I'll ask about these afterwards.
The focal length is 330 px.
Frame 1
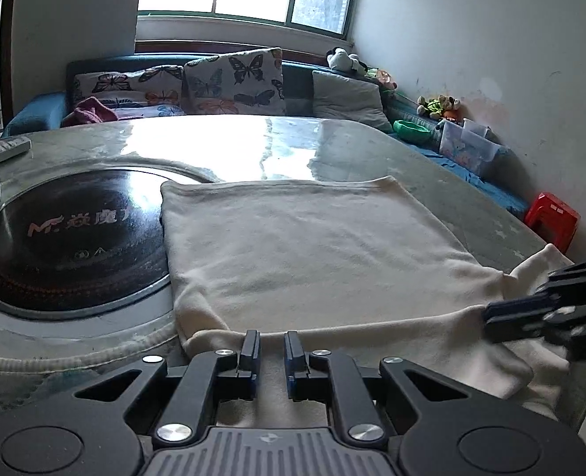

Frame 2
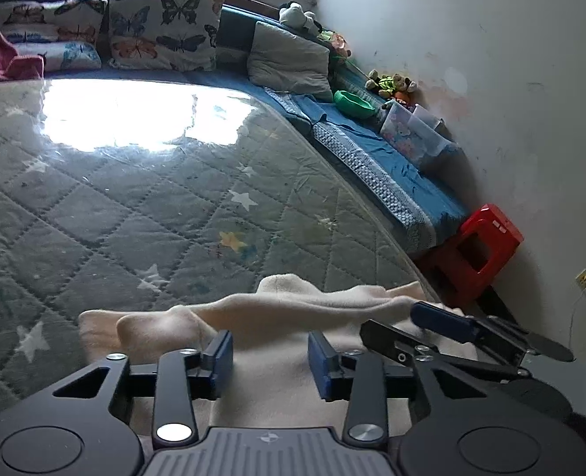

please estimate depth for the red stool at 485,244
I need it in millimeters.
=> 1516 mm
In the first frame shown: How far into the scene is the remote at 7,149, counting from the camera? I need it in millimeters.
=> 323 mm
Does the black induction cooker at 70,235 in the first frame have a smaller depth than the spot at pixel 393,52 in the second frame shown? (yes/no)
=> Yes
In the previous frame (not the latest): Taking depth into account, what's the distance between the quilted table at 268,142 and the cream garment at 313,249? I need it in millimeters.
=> 286 mm
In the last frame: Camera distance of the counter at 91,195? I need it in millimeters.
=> 234 mm
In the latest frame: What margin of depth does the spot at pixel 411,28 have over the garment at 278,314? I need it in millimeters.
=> 1698 mm
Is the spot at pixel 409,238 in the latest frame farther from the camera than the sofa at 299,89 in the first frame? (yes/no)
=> No
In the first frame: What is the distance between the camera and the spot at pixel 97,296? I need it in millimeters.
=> 188 mm
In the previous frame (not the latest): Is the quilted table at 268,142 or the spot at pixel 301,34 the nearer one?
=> The quilted table at 268,142
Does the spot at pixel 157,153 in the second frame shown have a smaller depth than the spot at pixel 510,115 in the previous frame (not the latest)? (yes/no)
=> Yes
